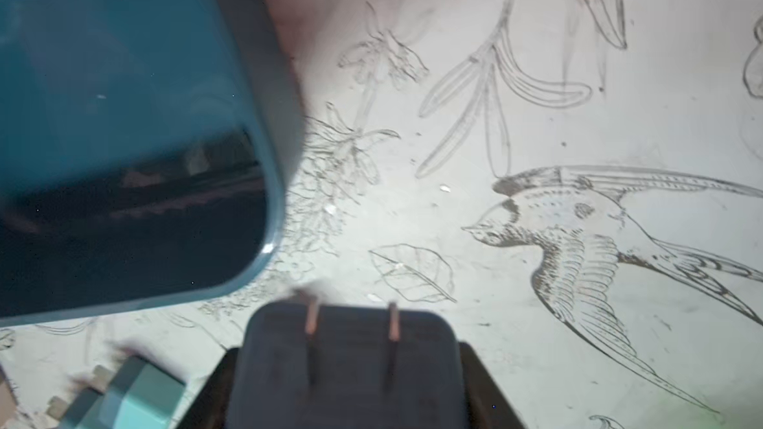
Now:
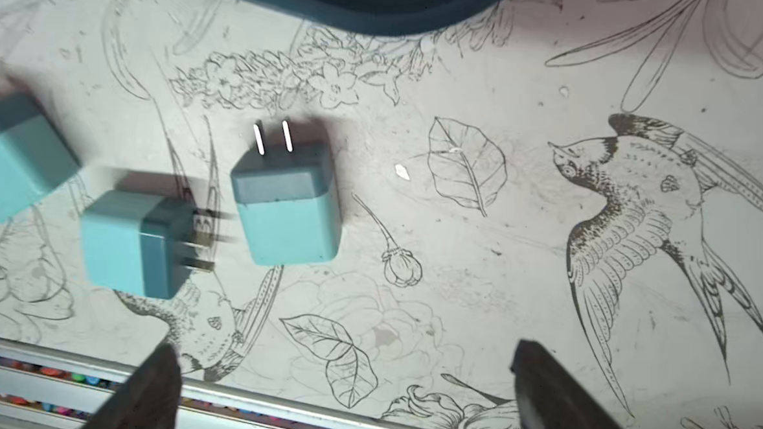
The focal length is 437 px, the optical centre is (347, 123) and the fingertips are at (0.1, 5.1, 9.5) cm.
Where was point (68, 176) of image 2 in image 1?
[180, 396]
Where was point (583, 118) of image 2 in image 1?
[474, 198]
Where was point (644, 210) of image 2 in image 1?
[579, 240]
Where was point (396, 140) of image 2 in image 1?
[355, 279]
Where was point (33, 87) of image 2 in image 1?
[135, 348]
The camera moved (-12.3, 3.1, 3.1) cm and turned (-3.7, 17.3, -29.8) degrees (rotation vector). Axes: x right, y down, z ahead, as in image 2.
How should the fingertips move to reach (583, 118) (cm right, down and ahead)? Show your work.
In image 1: (474, 198)
Lens distortion: small
With the camera's turn undone = (474, 198) rotated by (3.7, -17.3, 29.8) degrees = (299, 187)
Parallax in x = 299 − 583 = -284 px
Pixels from centre = 299 − 347 = -48 px
Depth = (focal length × move right − pixels from centre × move ahead) ÷ parallax = (437 × (-12.3) − (-48) × 3.1) ÷ (-284) = (-5375.1 − (-148.8)) ÷ (-284) = -5226.3 ÷ (-284) = 18.4 cm
Right of the camera = (x − centre x) × depth ÷ focal length = (583 − 347) × 18.4 ÷ 437 = 9.9 cm
Down from the camera = (y − centre y) × depth ÷ focal length = (118 − 123) × 18.4 ÷ 437 = -0.2 cm
From the fingertips = (right, down, depth) − fingertips = (9.9, -0.2, 18.4) − (0.1, 5.1, 9.5) = (9.8, -5.3, 8.9) cm
Between the fingers? no
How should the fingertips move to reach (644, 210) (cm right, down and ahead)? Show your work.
In image 1: (579, 240)
Lens distortion: small
With the camera's turn undone = (579, 240) rotated by (3.7, -17.3, 29.8) degrees = (361, 261)
Parallax in x = 361 − 644 = -283 px
Pixels from centre = 361 − 347 = 14 px
Depth = (focal length × move right − pixels from centre × move ahead) ÷ parallax = (437 × (-12.3) − 14 × 3.1) ÷ (-283) = (-5375.1 − 43.4) ÷ (-283) = -5418.5 ÷ (-283) = 19.1 cm
Right of the camera ≈ 13.0 cm
Down from the camera ≈ 3.6 cm
From the fingertips = (right, down, depth) − fingertips = (13.0, 3.6, 19.1) − (0.1, 5.1, 9.5) = (12.9, -1.5, 9.6) cm
Between the fingers? no
